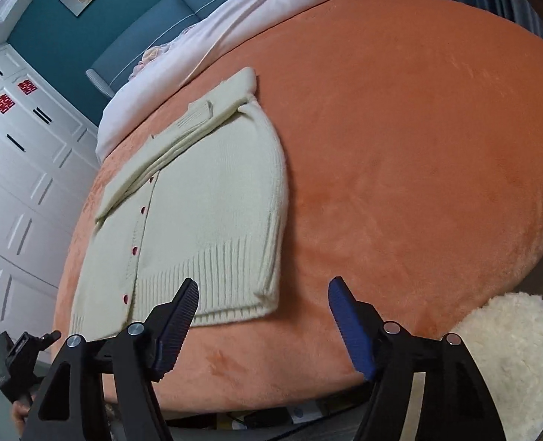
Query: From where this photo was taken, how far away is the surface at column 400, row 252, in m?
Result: Close to 0.142 metres.
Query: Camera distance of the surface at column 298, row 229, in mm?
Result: Approximately 192 millimetres.
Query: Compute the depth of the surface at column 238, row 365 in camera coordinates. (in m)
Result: 0.157 metres, roughly.
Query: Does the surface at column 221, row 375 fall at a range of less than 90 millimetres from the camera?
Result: no
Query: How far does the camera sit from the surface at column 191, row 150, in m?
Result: Looks like 0.351 metres.
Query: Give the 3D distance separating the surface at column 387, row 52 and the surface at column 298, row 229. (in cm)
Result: Estimated: 34.1 centimetres.
